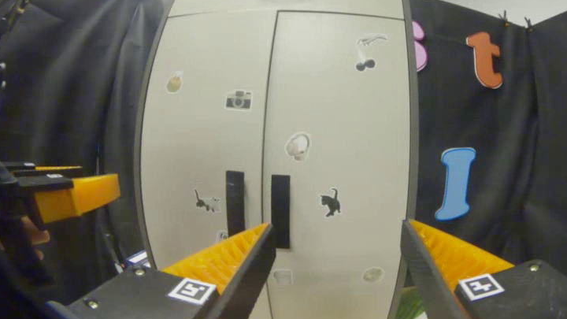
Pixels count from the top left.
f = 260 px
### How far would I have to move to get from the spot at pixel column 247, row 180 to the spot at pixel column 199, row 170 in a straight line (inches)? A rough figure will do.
3 in.

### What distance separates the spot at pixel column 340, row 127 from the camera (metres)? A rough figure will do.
0.40 m.

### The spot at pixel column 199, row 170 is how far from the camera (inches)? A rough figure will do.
16 in.

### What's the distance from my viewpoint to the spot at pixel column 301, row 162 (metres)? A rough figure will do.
0.41 m.

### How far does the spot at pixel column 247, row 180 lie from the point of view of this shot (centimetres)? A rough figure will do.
41 cm.

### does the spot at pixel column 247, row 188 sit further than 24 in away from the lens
No.

